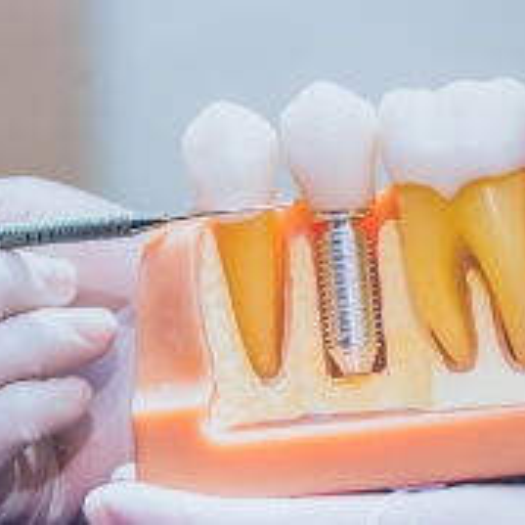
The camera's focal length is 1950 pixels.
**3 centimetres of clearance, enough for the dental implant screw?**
yep

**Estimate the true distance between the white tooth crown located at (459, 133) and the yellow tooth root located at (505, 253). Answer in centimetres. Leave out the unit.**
2.7

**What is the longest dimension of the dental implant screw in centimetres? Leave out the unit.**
3.4

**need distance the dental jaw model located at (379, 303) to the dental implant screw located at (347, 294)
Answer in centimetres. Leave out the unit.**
1.4

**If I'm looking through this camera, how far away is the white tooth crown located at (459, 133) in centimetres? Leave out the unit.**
41.2

